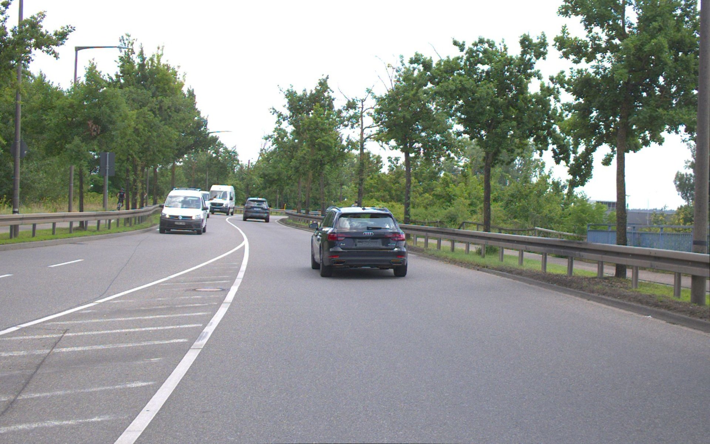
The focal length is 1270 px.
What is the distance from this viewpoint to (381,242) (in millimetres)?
24573

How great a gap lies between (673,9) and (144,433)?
15577 millimetres

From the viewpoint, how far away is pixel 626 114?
2381cm

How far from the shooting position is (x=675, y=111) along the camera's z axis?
69.1ft

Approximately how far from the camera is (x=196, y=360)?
12499 millimetres

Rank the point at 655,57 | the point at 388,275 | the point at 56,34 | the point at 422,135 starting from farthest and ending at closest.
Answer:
1. the point at 422,135
2. the point at 56,34
3. the point at 388,275
4. the point at 655,57

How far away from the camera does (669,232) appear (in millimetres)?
32492

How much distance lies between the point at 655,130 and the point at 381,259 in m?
5.78

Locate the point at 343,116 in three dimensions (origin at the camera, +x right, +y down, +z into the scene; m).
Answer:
(-0.54, -5.72, 72.19)

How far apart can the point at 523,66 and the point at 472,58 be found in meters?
1.49

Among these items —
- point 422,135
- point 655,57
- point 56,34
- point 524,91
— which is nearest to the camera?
point 655,57

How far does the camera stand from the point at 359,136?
71.6m

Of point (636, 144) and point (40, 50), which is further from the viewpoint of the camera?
point (40, 50)

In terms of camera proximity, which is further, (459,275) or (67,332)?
(459,275)

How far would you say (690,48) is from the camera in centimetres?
2266

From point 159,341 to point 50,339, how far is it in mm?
1238

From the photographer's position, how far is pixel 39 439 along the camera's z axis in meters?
8.33

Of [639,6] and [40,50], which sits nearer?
[639,6]

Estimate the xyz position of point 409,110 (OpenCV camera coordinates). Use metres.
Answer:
(2.12, -3.94, 46.83)

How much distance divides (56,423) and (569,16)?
50.4 feet

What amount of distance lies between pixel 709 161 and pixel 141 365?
9236 mm

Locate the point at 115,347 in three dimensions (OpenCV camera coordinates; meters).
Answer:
(-2.53, 1.38, 13.51)

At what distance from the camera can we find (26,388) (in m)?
10.6
